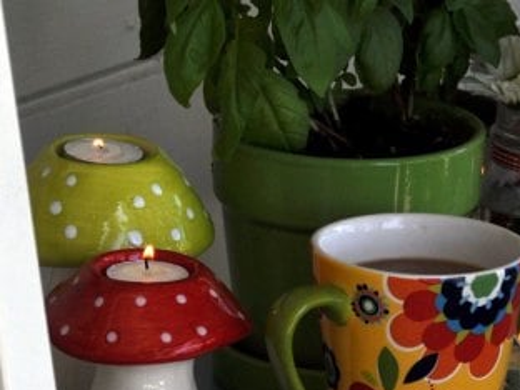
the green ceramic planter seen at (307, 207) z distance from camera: 108.5 cm.
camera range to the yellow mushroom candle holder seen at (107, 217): 106.1 cm.
